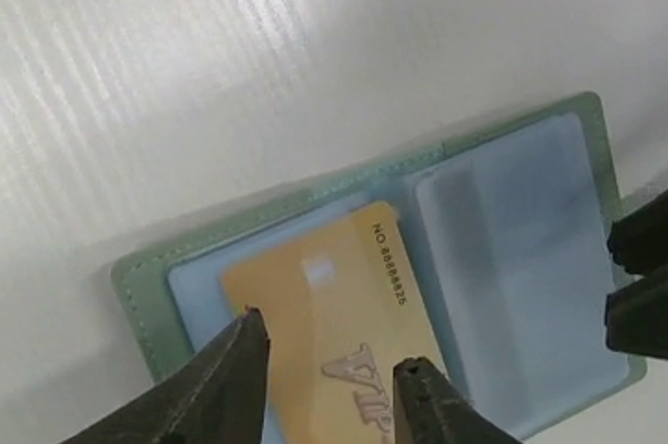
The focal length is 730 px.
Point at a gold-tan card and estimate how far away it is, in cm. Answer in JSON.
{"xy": [334, 292], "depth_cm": 20.0}
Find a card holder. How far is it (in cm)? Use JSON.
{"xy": [506, 209], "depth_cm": 22.0}
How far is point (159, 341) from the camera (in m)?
0.195
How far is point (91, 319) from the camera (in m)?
0.188
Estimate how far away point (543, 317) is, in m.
0.233
